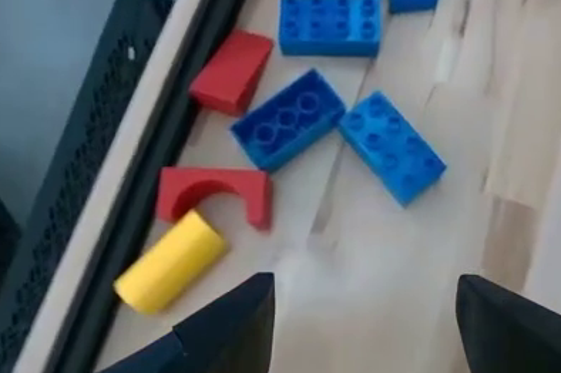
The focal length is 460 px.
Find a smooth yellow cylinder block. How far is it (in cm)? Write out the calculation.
Pixel: (188, 248)
Endpoints: (128, 305), (211, 228)
Size in the image = sqrt((211 - 128)^2 + (305 - 228)^2) = 113 px
Real size: about 6.1 cm
Distance = focal length * real size / size in the image = 460 * 6.1 / 113 = 24.8 cm
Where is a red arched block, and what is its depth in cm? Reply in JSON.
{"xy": [188, 184], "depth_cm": 26.0}
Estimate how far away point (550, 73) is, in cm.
29.7
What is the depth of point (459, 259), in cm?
27.6
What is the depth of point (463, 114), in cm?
29.4
